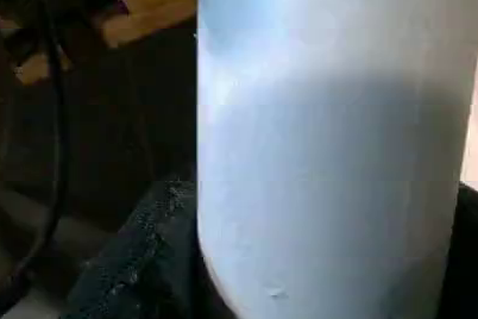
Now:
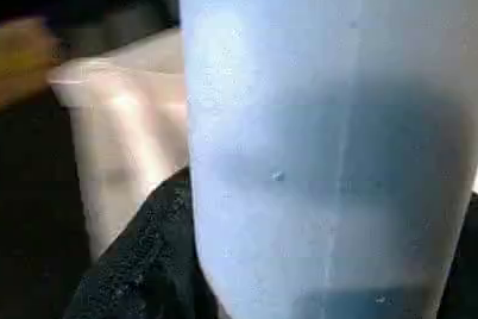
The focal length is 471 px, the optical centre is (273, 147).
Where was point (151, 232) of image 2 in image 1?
on the gripper
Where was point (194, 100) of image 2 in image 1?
moved
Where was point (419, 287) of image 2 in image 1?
on the gripper
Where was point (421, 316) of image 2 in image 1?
on the gripper
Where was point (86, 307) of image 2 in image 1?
on the gripper
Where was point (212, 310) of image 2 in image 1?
on the gripper
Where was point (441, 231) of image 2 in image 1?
on the gripper
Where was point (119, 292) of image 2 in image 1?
on the gripper
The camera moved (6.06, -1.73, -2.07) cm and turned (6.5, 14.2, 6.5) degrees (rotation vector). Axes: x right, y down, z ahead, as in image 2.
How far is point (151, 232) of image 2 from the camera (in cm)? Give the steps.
In image 1: it moves with the camera, so can't triangulate
Estimated depth ≈ 7.4 cm
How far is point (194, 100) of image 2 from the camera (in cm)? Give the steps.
In image 1: it moved, so can't triangulate
Estimated depth ≈ 6.3 cm
